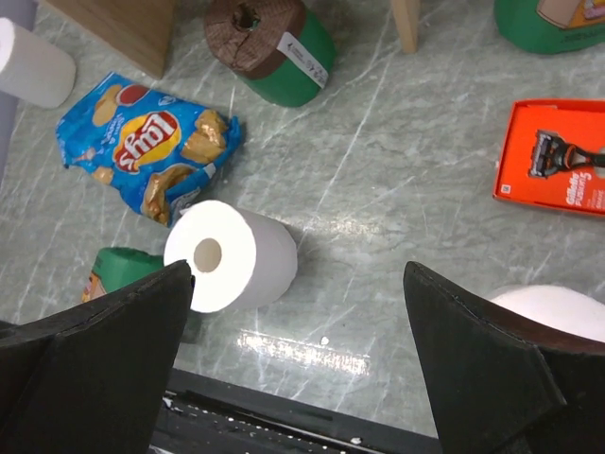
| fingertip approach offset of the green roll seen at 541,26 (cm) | 28.0 |
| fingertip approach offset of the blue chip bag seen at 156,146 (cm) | 30.7 |
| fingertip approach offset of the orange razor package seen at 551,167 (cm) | 18.6 |
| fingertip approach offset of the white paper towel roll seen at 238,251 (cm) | 13.1 |
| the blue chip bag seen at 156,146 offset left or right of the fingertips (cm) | left: 19.8 |
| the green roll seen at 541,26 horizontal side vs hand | right |
